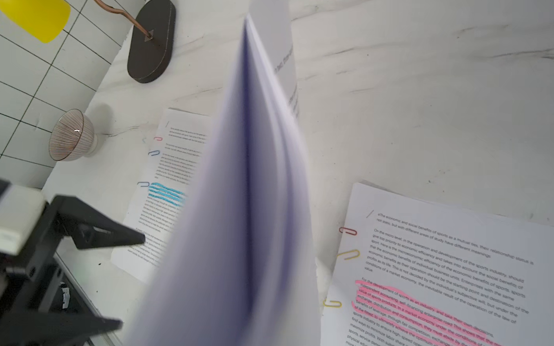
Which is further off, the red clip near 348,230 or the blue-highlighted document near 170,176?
Probably the blue-highlighted document.

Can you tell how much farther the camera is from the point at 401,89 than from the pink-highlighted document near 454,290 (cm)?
Estimated 7.0cm.

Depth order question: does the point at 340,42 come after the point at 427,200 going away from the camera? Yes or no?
yes

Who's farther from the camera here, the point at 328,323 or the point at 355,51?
Probably the point at 355,51.

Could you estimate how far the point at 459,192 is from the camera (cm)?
It's roughly 33.3cm from the lens.

